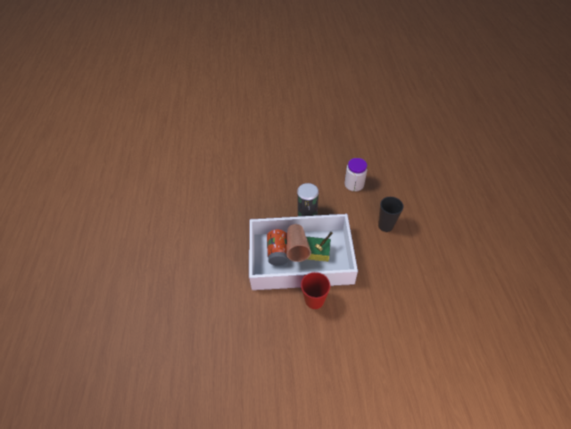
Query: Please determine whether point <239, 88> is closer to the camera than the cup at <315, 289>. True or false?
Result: False.
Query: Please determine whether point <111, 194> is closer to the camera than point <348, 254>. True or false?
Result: False.
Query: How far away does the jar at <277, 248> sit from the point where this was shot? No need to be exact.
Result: 4ft.
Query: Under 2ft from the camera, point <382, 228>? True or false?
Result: False.
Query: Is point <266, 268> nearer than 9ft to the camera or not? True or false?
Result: True.
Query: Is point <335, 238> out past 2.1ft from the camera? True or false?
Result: True.
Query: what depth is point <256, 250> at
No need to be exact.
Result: 4ft.
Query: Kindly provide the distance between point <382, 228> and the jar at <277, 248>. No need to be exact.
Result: 1ft.
